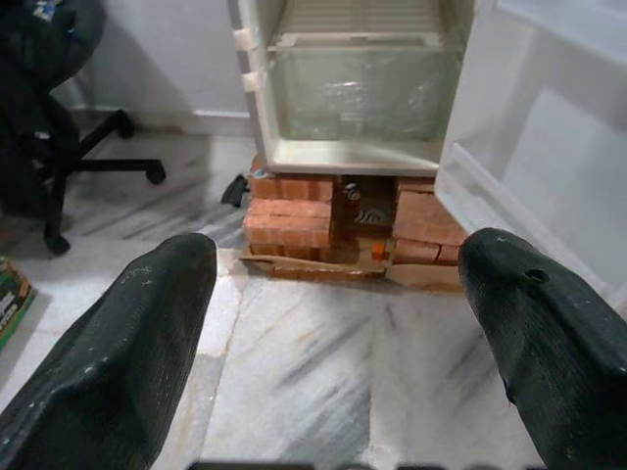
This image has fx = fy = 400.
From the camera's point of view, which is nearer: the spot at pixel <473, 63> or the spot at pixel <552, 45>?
the spot at pixel <552, 45>

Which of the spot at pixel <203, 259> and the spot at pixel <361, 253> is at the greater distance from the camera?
the spot at pixel <361, 253>

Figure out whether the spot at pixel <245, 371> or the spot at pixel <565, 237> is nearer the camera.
the spot at pixel <565, 237>

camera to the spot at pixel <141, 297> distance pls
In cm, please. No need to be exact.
7 centimetres

